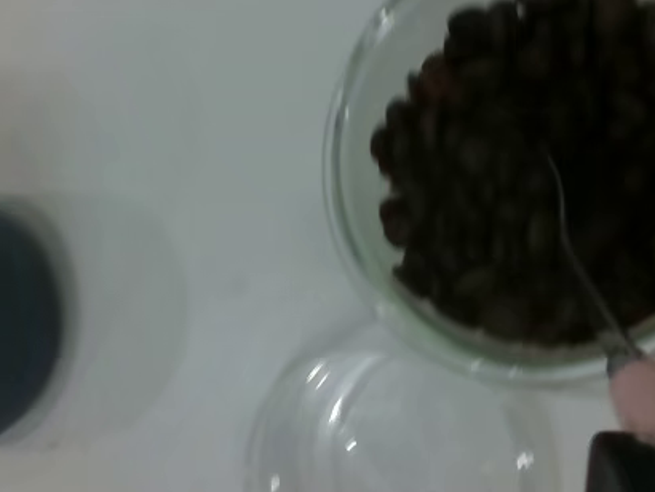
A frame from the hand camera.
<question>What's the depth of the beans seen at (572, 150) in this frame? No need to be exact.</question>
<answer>20 cm</answer>
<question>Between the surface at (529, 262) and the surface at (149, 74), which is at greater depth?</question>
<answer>the surface at (149, 74)</answer>
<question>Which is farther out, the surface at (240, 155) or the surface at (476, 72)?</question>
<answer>the surface at (240, 155)</answer>
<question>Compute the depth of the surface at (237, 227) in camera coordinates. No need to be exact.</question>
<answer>31 cm</answer>
